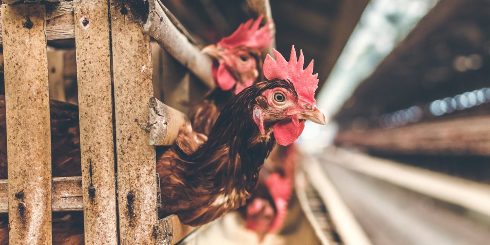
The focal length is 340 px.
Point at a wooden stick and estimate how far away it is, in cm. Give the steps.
Location: (163, 123)
Opposite edges: (161, 102), (165, 145)
Apparent size = √((165 − 161)² + (145 − 102)²) = 43 px
True size ≈ 4.0 cm
Depth = focal length × true size ÷ apparent size = 340 × 4.0 ÷ 43 = 31.6 cm
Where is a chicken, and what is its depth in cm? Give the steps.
Location: (237, 143)
Opposite edges: (165, 215), (312, 63)
Apparent size = √((312 − 165)² + (215 − 63)²) = 211 px
True size ≈ 20.6 cm
Depth = focal length × true size ÷ apparent size = 340 × 20.6 ÷ 211 = 33.2 cm
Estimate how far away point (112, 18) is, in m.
0.313
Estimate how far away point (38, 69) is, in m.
0.313
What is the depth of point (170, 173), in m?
0.337
